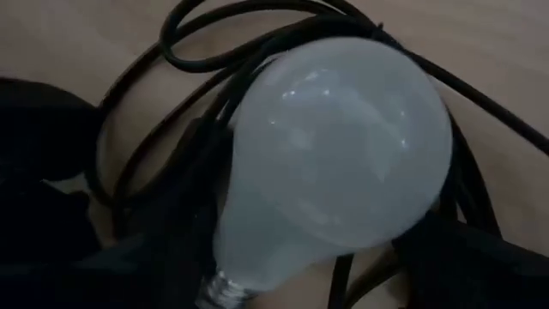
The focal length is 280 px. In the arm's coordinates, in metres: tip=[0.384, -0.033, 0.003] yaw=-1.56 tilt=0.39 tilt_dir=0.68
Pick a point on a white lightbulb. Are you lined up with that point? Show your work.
White lightbulb: pixel (334, 154)
Spot straight below the gripper: (307, 197)
Offset right in the picture ≈ 0.014 m
Offset up in the picture ≈ 0.021 m
Picture right, in the arm's axes = (cos(yaw), sin(yaw)) = (cos(-1.56), sin(-1.56)) = (0.011, -1.000)
Picture up, in the arm's axes = (-sin(yaw), cos(yaw)) = (1.000, 0.011)
Move = offset right × picture right + offset up × picture up = 0.014 × (0.011, -1.000) + 0.021 × (1.000, 0.011) = (0.021, -0.014) m
New position = tip + move = (0.384, -0.033) + (0.021, -0.014) = (0.405, -0.047) m
Distance to move = √(0.021² + (-0.014)²) = 0.025 m
Lined up (within 0.02 m)? 0.025 ≥ 0.02, so no
